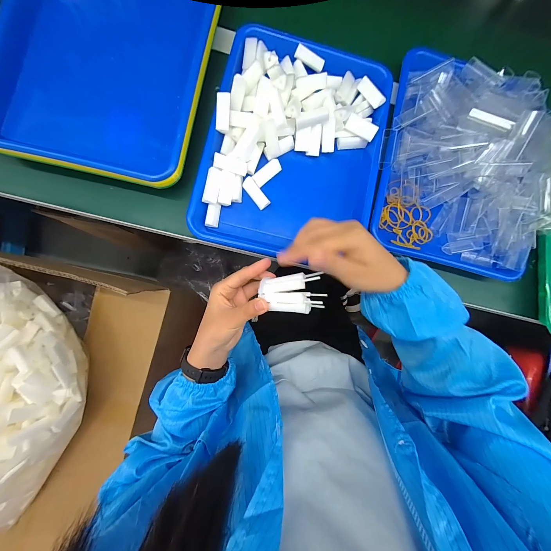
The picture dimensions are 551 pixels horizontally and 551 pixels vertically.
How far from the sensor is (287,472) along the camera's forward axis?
22.1 cm

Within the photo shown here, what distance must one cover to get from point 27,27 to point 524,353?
134.3cm

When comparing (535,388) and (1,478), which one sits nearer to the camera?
(1,478)

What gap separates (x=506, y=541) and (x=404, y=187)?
1.276 feet

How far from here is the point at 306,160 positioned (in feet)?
1.24

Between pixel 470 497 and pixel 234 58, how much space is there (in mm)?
582

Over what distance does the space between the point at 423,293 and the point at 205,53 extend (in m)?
0.42

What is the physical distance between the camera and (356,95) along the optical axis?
1.256ft

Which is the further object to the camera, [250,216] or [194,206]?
[250,216]

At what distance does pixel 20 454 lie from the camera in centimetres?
38.0

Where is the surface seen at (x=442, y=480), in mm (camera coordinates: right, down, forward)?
(162, 199, 237)

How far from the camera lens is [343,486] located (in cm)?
21.5

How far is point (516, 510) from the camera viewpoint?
19.9 cm

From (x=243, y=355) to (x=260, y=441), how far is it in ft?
0.69

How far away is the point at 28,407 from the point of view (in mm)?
397

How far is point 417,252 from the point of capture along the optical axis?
1.192 feet

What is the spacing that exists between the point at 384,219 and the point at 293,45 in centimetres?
29.6

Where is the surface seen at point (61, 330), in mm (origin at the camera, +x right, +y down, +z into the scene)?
(-391, 100, 447)

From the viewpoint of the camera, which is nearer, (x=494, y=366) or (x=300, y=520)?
(x=300, y=520)

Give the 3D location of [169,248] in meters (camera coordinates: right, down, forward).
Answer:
(-0.411, -0.104, 0.948)

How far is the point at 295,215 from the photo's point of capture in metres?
0.37

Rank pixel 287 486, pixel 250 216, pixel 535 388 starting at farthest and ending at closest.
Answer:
pixel 535 388
pixel 250 216
pixel 287 486

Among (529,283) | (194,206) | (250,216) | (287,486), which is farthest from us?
(529,283)
